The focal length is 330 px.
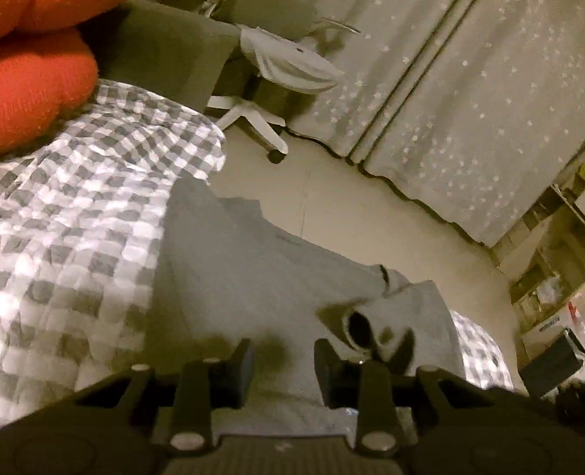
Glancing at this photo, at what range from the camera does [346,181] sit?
1.60 meters

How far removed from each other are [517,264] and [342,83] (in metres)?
1.65

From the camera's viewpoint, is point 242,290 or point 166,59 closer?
point 242,290

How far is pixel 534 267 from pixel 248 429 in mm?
2374

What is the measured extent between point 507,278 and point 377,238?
4.359 ft

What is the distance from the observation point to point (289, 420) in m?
0.18

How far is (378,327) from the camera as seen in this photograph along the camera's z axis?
0.26 meters

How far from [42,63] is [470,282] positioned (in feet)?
6.02

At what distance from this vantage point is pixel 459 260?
1663mm

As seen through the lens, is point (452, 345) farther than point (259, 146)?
No

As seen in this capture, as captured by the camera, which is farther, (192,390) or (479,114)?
(479,114)

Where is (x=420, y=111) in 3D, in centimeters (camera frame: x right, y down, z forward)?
(66.8, -67.2, 153.5)

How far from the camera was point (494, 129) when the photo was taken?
4.981ft

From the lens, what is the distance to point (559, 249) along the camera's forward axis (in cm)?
172.2

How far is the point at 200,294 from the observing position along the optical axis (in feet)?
0.69

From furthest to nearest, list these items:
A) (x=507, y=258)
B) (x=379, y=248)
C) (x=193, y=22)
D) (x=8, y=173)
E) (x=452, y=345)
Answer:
(x=507, y=258)
(x=379, y=248)
(x=193, y=22)
(x=452, y=345)
(x=8, y=173)

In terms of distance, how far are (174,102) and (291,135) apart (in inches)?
52.48

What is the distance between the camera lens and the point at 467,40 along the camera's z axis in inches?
50.11

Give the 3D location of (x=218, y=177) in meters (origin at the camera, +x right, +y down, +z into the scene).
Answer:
(-0.251, -0.209, 1.096)

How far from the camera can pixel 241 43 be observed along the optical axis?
96.4 cm

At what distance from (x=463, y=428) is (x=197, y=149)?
453mm

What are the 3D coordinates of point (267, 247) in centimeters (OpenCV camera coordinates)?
(-2.2, 0.9, 28.4)

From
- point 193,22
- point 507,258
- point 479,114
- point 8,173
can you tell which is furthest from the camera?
point 507,258
